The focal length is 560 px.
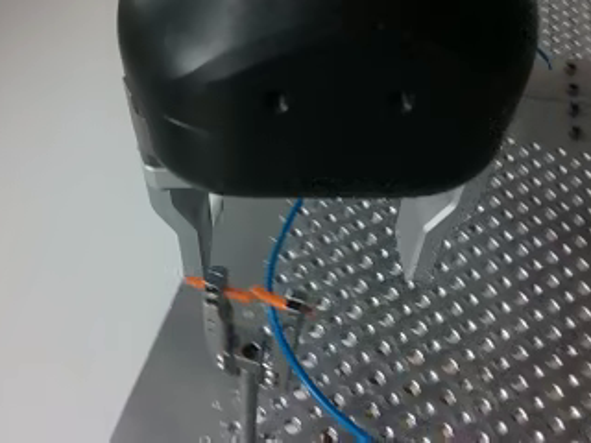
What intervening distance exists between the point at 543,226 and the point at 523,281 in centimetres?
5.5

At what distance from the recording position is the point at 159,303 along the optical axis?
1.153 ft

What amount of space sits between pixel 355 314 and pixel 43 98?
32.2cm

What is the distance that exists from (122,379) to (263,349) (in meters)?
0.153

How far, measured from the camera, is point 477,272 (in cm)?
37.9

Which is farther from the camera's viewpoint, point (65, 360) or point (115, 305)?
point (115, 305)

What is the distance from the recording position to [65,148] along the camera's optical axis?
1.437ft

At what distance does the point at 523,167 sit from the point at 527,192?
2.8 cm

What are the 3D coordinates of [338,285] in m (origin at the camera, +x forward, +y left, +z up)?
(0.364, -0.028, -0.041)

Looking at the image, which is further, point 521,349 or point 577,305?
point 577,305

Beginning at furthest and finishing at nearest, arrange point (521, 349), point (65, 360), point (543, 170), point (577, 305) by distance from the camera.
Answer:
point (543, 170), point (577, 305), point (521, 349), point (65, 360)

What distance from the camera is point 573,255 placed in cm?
39.4

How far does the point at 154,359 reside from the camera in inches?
12.74

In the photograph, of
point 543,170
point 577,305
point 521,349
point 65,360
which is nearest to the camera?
point 65,360

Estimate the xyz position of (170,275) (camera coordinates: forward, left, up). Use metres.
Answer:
(0.365, 0.082, -0.036)

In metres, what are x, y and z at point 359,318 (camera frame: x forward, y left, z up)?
(0.350, -0.040, -0.060)

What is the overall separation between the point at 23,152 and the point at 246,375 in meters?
0.315

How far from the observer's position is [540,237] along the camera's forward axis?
15.84 inches

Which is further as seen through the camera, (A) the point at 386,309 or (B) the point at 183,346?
(A) the point at 386,309

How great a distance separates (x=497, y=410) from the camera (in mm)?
320

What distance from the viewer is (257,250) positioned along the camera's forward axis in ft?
1.240

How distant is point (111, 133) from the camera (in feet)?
1.499

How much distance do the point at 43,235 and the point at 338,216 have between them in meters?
0.206
